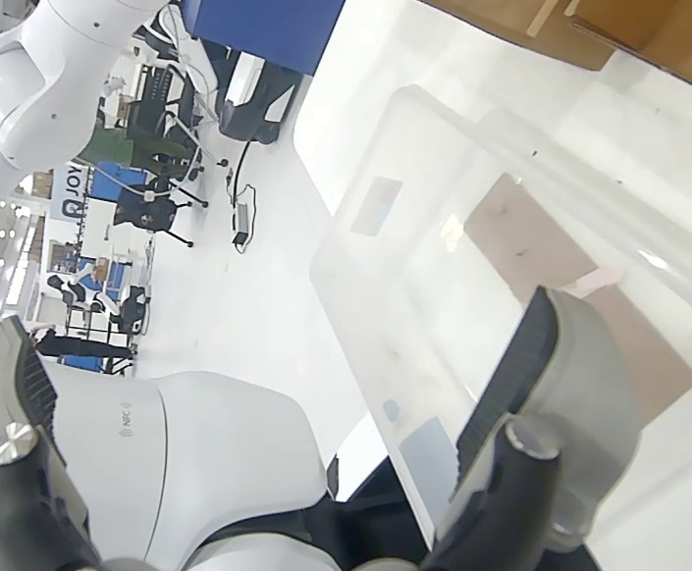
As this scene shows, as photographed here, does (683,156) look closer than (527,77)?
Yes

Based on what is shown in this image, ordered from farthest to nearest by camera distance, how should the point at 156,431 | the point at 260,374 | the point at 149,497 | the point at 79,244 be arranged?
the point at 79,244 > the point at 260,374 > the point at 156,431 > the point at 149,497

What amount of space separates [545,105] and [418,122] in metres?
0.092

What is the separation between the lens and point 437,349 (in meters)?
0.440

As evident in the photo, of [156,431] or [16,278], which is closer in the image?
[156,431]

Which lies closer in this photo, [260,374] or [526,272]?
[526,272]

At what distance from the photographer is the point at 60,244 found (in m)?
3.980

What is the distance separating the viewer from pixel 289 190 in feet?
7.763

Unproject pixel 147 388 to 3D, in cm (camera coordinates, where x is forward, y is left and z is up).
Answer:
(49.0, 20.8, -11.2)

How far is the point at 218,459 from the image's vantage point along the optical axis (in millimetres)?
461

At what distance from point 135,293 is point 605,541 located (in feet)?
13.372

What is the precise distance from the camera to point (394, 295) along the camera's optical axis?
49.7cm

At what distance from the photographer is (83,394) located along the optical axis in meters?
0.432

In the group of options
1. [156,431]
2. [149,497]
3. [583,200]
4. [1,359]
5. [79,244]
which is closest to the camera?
[1,359]

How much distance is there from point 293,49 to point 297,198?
95.3 centimetres

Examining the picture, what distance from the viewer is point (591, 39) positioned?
33.8cm

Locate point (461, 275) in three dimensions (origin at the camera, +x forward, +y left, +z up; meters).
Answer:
(0.432, -0.103, 0.010)

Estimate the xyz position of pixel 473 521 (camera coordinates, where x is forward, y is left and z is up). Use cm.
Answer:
(7.4, -2.0, -3.5)

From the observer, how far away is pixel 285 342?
81.57 inches

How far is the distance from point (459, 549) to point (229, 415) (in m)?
0.463

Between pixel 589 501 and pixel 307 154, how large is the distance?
66.5 centimetres

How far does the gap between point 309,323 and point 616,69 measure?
5.467 ft

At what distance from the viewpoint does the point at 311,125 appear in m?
0.708
